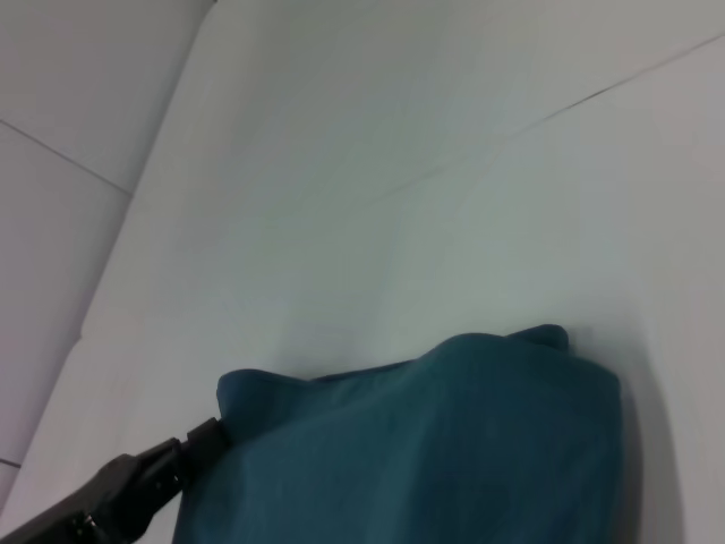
Judging by depth only, is point (32, 137) nearer to the viewer than point (167, 297)? (yes/no)
Answer: no
point (556, 217) further than 20cm from cam
(yes/no)
Answer: yes
For the log: distance between point (167, 297) and point (535, 120)?
Answer: 43.7cm
which is deeper point (535, 120) or point (18, 379)
Answer: point (18, 379)
Find the real distance, not the image one, between point (137, 343) and point (556, 217).
Answer: 48.8cm
